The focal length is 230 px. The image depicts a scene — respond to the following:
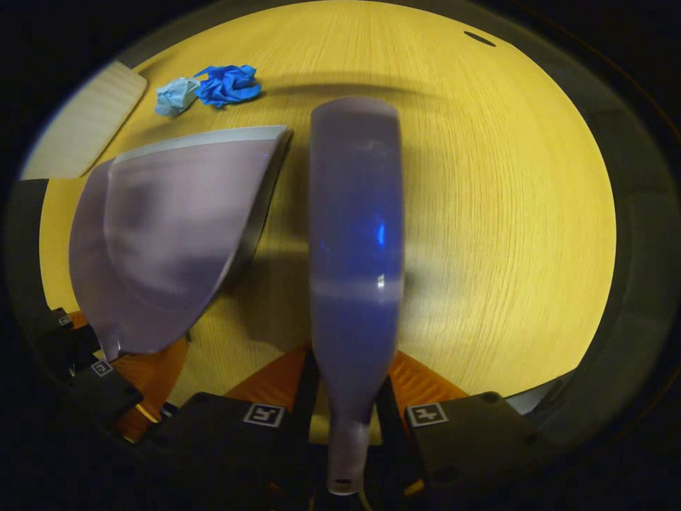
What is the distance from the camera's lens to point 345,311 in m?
0.082

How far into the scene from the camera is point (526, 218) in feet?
0.399

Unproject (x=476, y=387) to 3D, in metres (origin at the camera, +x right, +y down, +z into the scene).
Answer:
(0.113, 0.123, 0.134)

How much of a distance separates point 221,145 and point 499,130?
0.199 m

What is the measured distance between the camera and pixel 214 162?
0.120 m

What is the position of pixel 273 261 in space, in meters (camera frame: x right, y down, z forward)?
(-0.039, 0.004, 0.128)

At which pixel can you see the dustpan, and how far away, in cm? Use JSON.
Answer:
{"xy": [169, 227], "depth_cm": 12.4}

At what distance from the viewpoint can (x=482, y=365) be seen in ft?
0.432

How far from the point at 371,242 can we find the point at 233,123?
0.441 ft

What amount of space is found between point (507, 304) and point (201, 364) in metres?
0.240

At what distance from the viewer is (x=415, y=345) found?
131 mm

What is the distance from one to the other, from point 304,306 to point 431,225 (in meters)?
0.092

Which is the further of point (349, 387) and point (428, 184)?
point (428, 184)

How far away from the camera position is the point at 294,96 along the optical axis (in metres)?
0.116

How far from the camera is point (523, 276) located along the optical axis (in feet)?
0.412

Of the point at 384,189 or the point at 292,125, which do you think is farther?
the point at 292,125

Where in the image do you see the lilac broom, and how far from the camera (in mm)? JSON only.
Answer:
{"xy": [353, 234], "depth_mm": 78}

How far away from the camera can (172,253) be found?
125 millimetres
